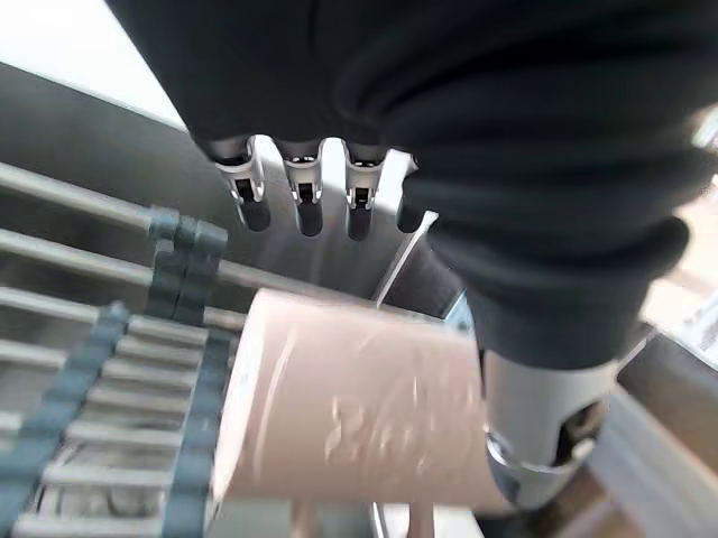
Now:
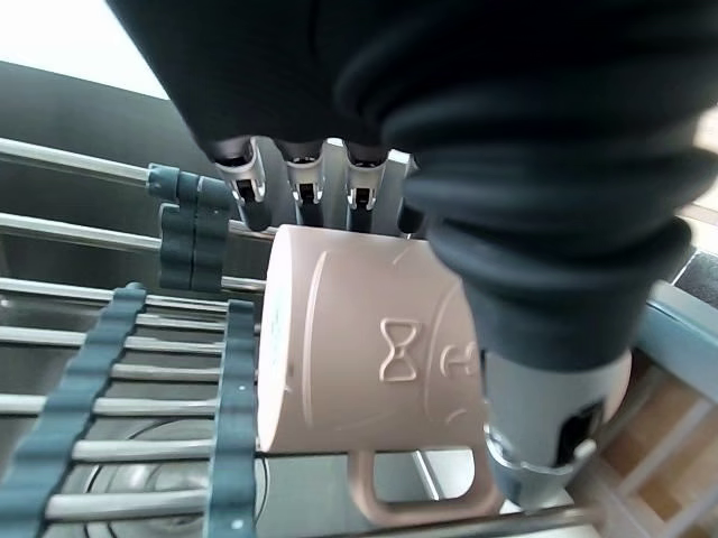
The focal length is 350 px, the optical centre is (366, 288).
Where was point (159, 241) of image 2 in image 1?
[151, 274]
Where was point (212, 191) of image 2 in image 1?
[207, 240]
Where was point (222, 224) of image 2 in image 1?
[212, 269]
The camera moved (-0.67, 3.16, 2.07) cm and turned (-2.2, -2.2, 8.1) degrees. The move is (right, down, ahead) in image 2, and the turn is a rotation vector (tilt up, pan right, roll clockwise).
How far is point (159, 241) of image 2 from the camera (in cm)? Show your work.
In image 1: (151, 274)
Lens distortion: small
Corrected for the turn = (151, 274) rotated by (2.2, 2.2, -8.1) degrees = (168, 290)
Shift in y = 290 − 241 = 49 px
Pixels from centre = 290 − 288 = 2 px
Depth = (focal length × move down − pixels from centre × move ahead) / shift = (350 × 3.16 − 2 × 2.07) / 49 = (1106 − 4.14) / 49 = 1101.86 / 49 = 22.5 cm
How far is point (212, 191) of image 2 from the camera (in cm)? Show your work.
In image 1: (207, 240)
Lens distortion: small
Corrected for the turn = (207, 240) rotated by (2.2, 2.2, -8.1) degrees = (216, 249)
Shift in y = 249 − 191 = 58 px
Pixels from centre = 249 − 288 = -39 px
Depth = (focal length × move down − pixels from centre × move ahead) / shift = (350 × 3.16 − (-39) × 2.07) / 58 = (1106 − (-80.73)) / 58 = 1186.73 / 58 = 20.5 cm
